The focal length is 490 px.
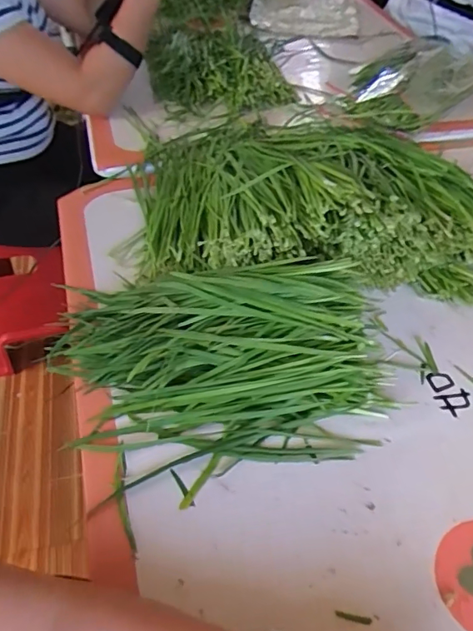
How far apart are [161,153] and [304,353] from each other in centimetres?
46.0

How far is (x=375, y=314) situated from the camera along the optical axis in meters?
0.570

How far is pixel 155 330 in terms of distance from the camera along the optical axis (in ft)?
1.600

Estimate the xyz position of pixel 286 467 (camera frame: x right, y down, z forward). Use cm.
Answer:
(4.5, 13.8, 44.3)

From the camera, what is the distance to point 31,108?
3.059ft

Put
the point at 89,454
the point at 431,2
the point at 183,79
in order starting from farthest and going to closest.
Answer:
the point at 431,2, the point at 183,79, the point at 89,454

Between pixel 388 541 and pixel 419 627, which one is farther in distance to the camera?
pixel 388 541

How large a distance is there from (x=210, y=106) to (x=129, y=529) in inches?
28.49

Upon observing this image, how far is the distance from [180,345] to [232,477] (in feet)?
0.440

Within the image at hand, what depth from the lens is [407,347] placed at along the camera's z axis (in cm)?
54.3

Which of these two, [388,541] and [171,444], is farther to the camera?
[171,444]

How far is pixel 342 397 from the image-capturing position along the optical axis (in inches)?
18.22

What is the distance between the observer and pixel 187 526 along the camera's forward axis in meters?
0.408

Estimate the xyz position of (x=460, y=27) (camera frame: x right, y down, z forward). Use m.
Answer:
(0.663, -0.853, 1.440)

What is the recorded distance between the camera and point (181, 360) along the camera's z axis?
19.05 inches

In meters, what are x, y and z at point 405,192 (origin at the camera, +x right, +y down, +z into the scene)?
(0.210, -0.152, 0.603)

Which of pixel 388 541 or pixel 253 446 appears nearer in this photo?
pixel 388 541

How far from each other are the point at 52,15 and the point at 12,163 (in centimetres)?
35.2

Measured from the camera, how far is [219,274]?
1.647ft

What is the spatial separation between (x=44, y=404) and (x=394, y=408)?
1095mm

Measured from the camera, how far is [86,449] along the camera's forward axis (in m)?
0.447

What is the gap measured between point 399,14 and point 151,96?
103.5 centimetres

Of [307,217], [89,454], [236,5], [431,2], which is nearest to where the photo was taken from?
[89,454]
